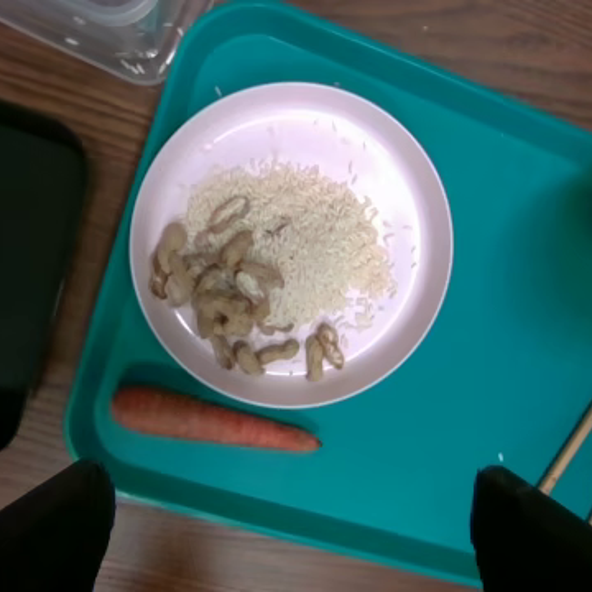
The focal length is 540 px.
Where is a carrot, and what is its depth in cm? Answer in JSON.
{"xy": [155, 411], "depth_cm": 30.6}
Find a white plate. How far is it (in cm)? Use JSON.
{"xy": [295, 122], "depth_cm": 30.8}
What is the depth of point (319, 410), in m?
0.343
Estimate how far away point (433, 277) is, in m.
0.324
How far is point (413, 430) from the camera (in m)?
0.353
